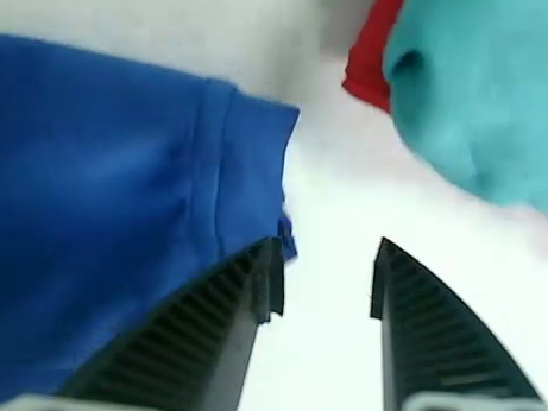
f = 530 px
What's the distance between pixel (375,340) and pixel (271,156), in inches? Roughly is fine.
3 in
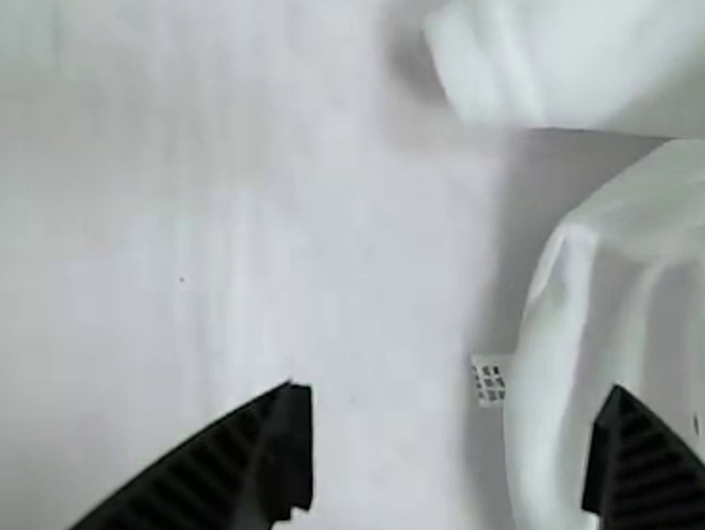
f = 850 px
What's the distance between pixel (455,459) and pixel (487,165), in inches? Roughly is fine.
3 in
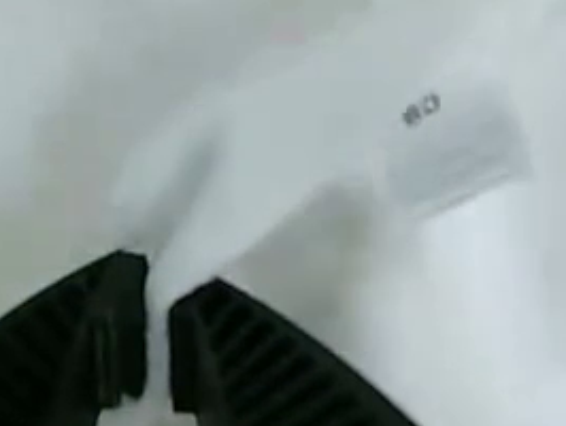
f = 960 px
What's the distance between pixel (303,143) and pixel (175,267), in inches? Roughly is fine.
1 in
